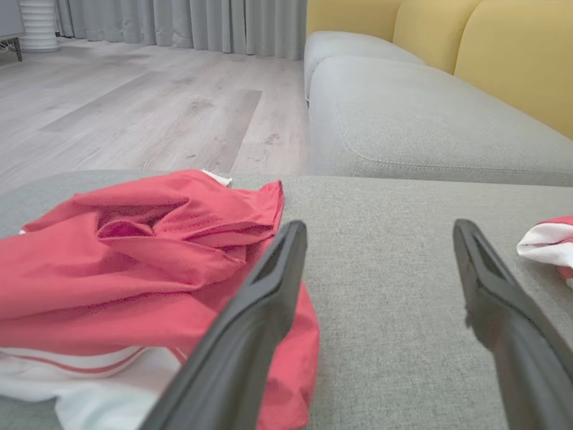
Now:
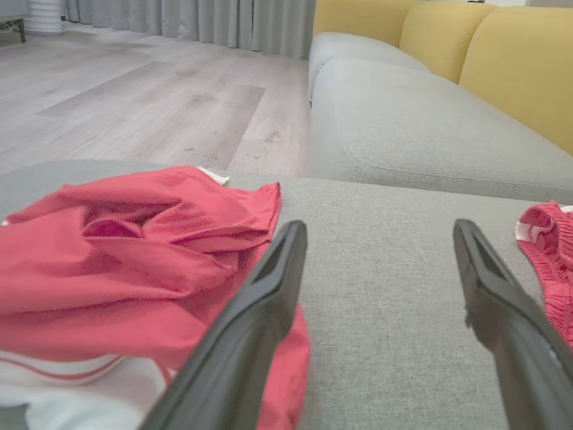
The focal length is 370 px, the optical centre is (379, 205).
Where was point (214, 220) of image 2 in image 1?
[221, 217]
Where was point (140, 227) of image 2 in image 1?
[151, 227]
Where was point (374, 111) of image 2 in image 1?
[370, 106]
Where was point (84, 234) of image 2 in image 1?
[99, 236]
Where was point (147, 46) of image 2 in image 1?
[142, 56]
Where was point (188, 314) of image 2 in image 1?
[201, 305]
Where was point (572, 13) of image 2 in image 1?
out of view
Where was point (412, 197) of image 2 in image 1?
[412, 188]
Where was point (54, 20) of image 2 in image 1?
[49, 37]
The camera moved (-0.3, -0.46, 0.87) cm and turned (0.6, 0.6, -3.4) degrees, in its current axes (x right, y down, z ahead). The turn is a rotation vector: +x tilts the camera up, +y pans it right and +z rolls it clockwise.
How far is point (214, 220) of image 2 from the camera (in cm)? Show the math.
In image 1: (221, 217)
Lens distortion: small
With the camera's turn undone = (221, 217) rotated by (-0.6, -0.6, 3.4) degrees = (216, 211)
Disparity in y = 211 - 220 = -9 px, too small to triangulate
Depth by eye ≈ 19.3 cm
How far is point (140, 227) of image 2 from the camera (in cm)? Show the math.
In image 1: (151, 227)
Lens distortion: small
With the camera's turn undone = (151, 227) rotated by (-0.6, -0.6, 3.4) degrees = (144, 217)
Disparity in y = 217 - 227 = -10 px
Pixels from centre = 217 - 205 = 12 px
Depth = (focal length × move down - pixels from centre × move ahead) / disparity = (370 × (-0.46) - 12 × 0.87) / (-10) = (-170.2 - 10.44) / (-10) = -180.64 / (-10) = 18.1 cm
